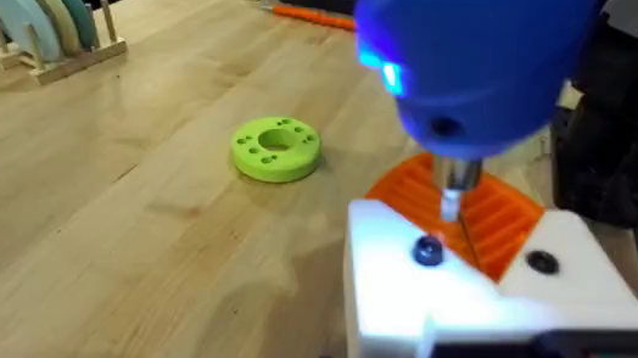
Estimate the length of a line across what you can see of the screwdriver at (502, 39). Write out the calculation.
Real span ≈ 4.1 cm
Endpoints: (358, 39), (582, 39)
Span in the image = 582 − 358 = 224 px
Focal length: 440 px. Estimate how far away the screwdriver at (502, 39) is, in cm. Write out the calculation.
Depth = focal length × real span ÷ span in the image = 440 × 4.1 ÷ 224 = 8.1 cm
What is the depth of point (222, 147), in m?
0.454
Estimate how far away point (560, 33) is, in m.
0.076
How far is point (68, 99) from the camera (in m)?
0.503
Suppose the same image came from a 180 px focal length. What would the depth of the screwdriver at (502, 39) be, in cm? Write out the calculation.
Depth = focal length × real span ÷ span in the image = 180 × 4.1 ÷ 224 = 3.3 cm
